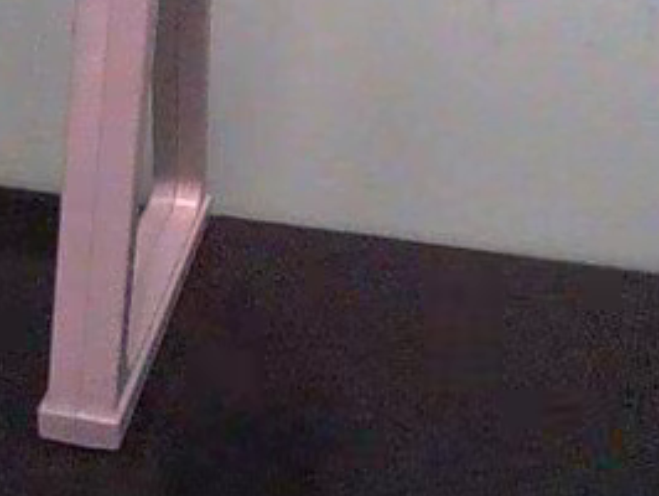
| proximity winner the surface at (561, 150) vs the surface at (432, 412) | the surface at (432, 412) |
| depth excess of the surface at (422, 378) over the surface at (201, 450) | 5.2 centimeters |
| the surface at (506, 336)–the surface at (209, 48) distance | 16.9 centimeters |
| depth to the surface at (338, 254) | 42.2 centimeters |
| camera range to the surface at (209, 48) | 41.2 centimeters |
| range to the surface at (506, 336) | 38.3 centimeters |
